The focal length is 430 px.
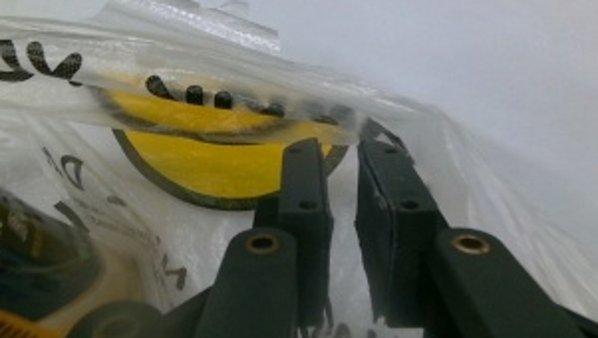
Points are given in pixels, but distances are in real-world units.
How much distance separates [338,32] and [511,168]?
12.2 cm

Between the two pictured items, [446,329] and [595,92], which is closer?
[446,329]

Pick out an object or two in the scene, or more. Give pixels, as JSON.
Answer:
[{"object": "clear bag", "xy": [209, 60]}]

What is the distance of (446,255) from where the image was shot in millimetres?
67

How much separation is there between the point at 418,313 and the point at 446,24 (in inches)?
7.70

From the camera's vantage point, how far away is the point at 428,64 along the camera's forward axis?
0.218m

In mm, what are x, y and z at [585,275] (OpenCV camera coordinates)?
(94, 35, 142)

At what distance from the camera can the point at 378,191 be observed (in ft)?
0.275

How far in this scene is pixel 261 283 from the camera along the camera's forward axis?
62 mm

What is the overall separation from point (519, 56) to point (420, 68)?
0.158ft

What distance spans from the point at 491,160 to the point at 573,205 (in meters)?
0.034

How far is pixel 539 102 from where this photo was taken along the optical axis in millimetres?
192

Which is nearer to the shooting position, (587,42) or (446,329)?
(446,329)

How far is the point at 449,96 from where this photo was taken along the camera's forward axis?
204 millimetres

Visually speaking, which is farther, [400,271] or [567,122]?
[567,122]

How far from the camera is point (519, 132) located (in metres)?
0.186

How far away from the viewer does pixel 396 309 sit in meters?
0.078

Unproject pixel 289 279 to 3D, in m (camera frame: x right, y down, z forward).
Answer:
(-0.001, 0.016, 0.063)
